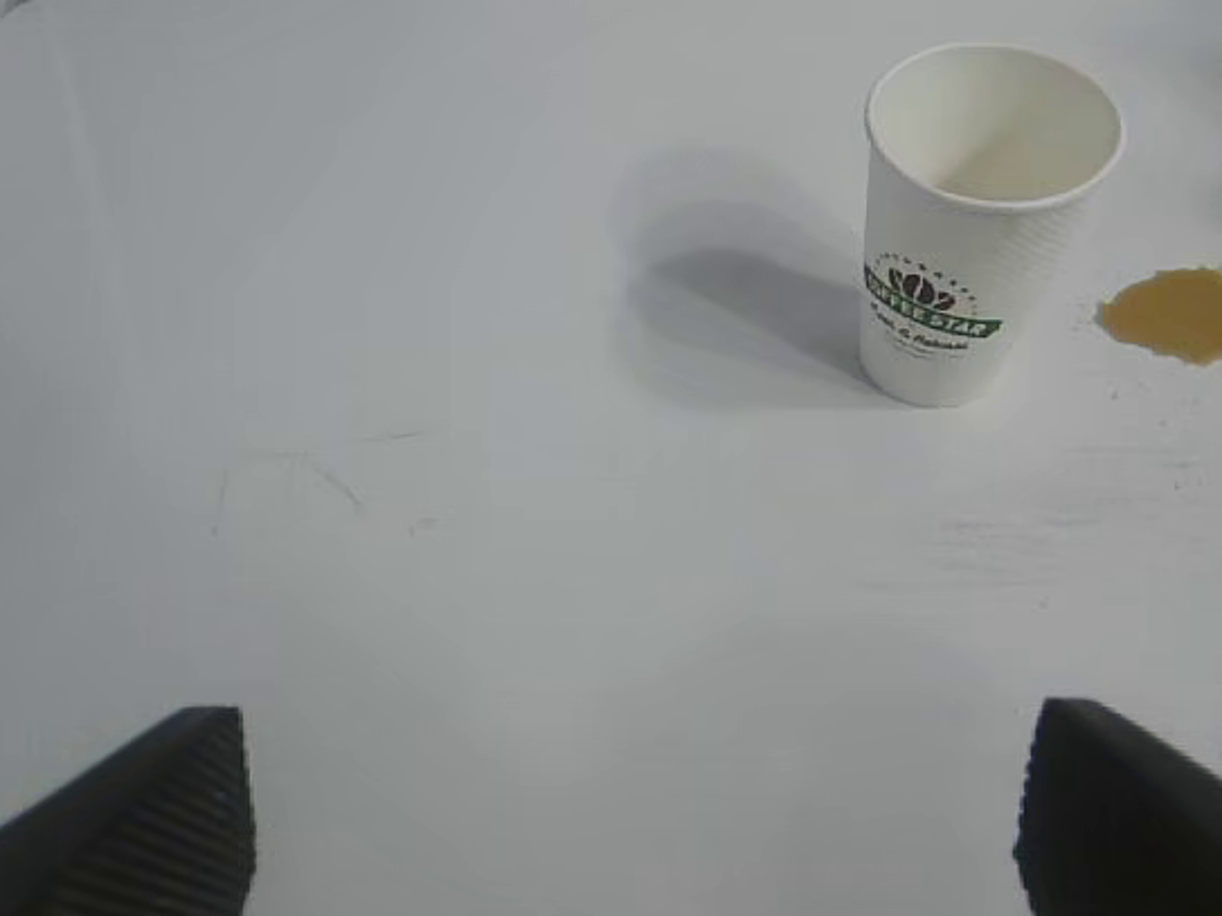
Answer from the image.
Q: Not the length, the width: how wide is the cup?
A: 2.9 inches
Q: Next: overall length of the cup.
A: 5.2 inches
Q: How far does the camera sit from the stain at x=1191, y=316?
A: 19.9 inches
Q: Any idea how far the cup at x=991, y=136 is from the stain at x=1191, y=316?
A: 5.2 inches
